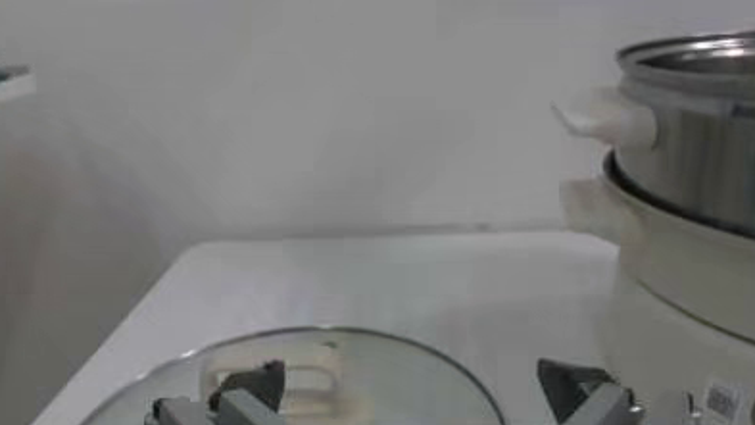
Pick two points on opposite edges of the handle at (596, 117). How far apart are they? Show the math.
Physical size ≈ 5.2 cm
Opposite edges: (558, 117), (654, 117)
Size in pixels = 654 - 558 = 96 px
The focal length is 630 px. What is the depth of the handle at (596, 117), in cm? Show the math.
Distance = focal length · physical size / size in pixels = 630 · 5.2 / 96 = 34.1 cm
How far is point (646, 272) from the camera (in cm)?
36.1
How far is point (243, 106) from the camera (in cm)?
69.3
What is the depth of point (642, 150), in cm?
34.6
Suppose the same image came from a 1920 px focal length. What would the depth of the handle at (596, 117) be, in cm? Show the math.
Distance = focal length · physical size / size in pixels = 1920 · 5.2 / 96 = 104.0 cm
